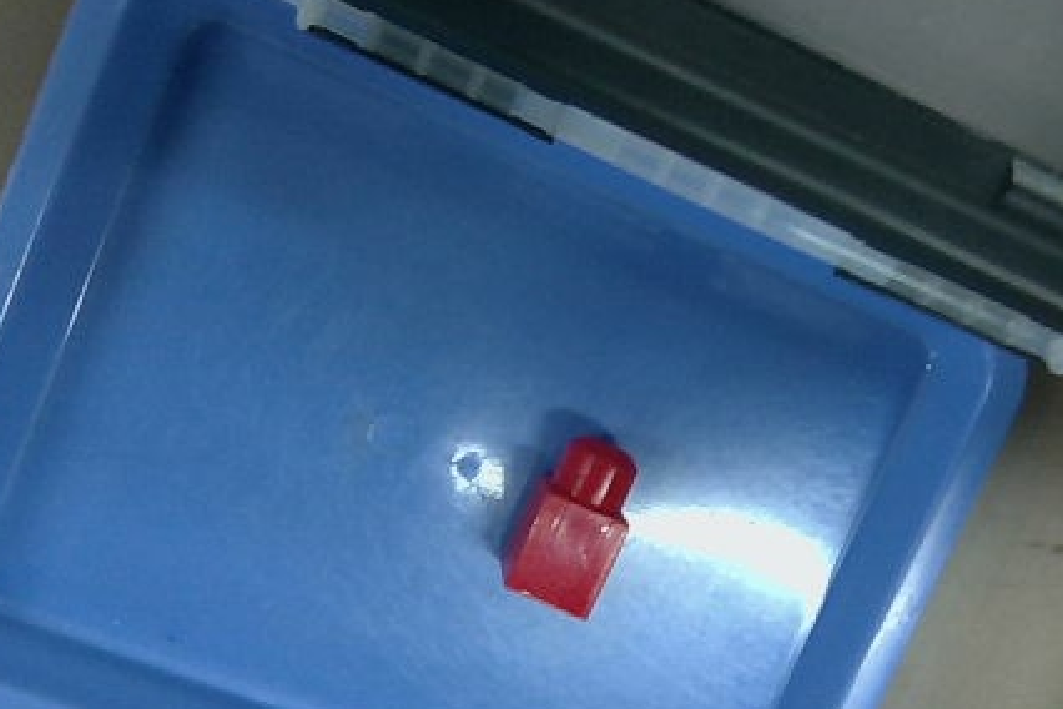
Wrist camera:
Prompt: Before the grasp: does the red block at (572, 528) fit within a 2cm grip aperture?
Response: No

